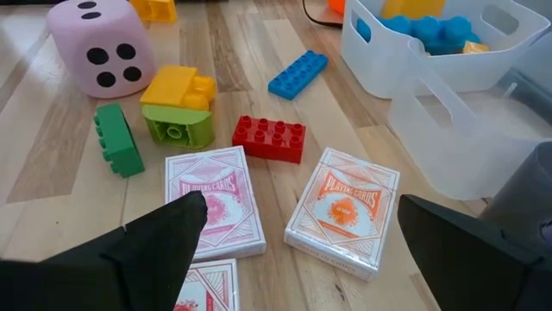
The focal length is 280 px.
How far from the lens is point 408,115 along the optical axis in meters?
0.27

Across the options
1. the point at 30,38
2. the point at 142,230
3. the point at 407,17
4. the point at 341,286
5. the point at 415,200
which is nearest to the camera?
the point at 142,230

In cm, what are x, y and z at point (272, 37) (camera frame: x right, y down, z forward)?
(-0.5, -17.8, 42.0)

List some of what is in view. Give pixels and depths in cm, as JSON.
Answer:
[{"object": "card packs", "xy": [214, 210], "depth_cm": 20.3}]

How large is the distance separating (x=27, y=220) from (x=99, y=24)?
17.9 centimetres

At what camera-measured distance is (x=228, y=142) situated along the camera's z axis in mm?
273

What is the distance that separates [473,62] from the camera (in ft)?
0.95

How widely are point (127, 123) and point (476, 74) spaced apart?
0.37 m

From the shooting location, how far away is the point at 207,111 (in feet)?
0.92

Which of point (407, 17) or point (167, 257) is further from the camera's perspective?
point (407, 17)

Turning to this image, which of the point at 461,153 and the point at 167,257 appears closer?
the point at 167,257

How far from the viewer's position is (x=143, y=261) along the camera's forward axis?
0.222ft

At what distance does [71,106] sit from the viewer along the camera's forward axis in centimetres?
29.7

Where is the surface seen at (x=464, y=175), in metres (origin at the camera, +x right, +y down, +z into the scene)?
(0.147, 0.015, 0.217)

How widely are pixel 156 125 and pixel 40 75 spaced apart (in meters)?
0.20

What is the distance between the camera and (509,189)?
185mm

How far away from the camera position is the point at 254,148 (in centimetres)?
25.5

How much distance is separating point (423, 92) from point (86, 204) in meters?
0.30
